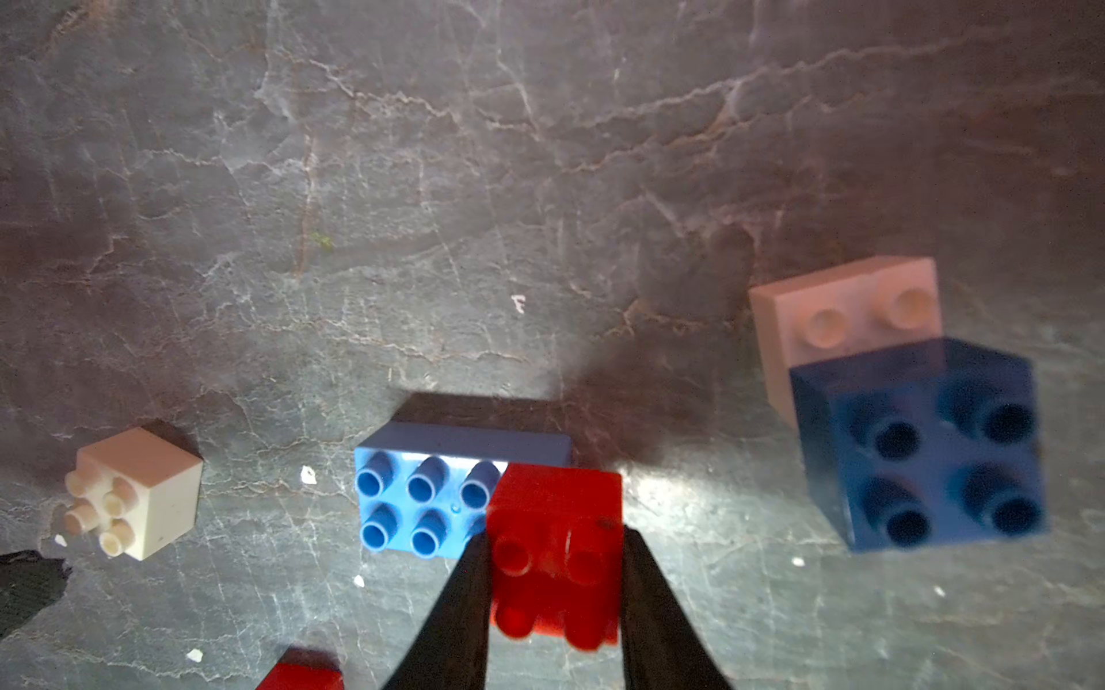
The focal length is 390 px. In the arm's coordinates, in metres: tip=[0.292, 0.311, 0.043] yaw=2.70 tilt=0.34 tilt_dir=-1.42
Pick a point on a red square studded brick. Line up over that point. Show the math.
Red square studded brick: at (556, 502)
Where the gripper would land: (547, 559)
Offset right in the image ~ 0.003 m
Offset up in the image ~ 0.015 m
Image right, in the arm's axes = (cos(yaw), sin(yaw)) = (cos(2.70), sin(2.70)) = (-0.904, 0.427)
Image up, in the arm's axes = (-sin(yaw), cos(yaw)) = (-0.427, -0.904)
Move = offset right * image right + offset up * image up = 0.003 * (-0.904, 0.427) + 0.015 * (-0.427, -0.904) = (-0.009, -0.012) m
Target = tip + move = (0.292, 0.311) + (-0.009, -0.012) = (0.283, 0.299) m
Distance to move = sqrt((-0.009)**2 + (-0.012)**2) = 0.015 m
Lined up before the move (within 0.02 m)? 0.015 < 0.02, so yes
